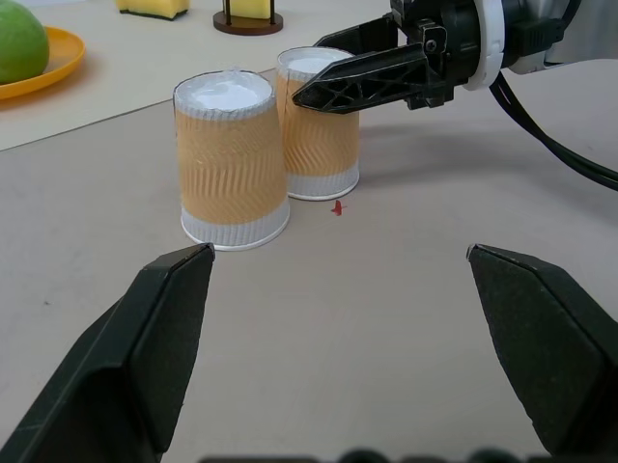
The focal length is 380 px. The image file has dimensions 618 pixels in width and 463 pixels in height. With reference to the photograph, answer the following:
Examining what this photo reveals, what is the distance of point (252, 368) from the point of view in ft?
0.581

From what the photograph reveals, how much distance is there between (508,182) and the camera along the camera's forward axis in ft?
0.983

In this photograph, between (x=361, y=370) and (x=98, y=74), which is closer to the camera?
(x=361, y=370)

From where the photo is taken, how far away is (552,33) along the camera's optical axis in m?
0.212

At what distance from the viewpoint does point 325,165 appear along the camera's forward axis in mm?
260

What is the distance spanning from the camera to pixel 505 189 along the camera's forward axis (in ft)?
0.961

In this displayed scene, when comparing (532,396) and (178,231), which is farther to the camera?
(178,231)

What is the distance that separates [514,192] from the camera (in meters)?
0.291

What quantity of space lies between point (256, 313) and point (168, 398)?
13.1 cm

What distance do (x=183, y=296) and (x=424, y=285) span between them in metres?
0.170

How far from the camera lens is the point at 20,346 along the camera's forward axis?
0.180m

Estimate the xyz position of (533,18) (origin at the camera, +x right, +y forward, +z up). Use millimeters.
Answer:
(125, 213, 119)

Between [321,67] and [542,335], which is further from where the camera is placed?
[321,67]

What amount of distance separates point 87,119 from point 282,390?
305mm

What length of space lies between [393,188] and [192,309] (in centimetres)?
22.7

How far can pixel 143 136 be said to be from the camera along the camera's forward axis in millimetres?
324

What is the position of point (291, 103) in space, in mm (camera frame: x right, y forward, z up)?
(-12, 236, 79)

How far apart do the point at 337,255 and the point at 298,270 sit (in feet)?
0.089

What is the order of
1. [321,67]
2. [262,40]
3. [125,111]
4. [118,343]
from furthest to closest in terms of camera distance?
[262,40] > [125,111] > [321,67] > [118,343]

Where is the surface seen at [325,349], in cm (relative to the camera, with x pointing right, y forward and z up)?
(0.8, 18.6, -5.8)

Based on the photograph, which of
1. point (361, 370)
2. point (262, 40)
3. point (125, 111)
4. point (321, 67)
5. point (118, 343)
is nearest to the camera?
point (118, 343)

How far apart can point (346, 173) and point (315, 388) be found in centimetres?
15.3

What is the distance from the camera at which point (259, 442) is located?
154mm
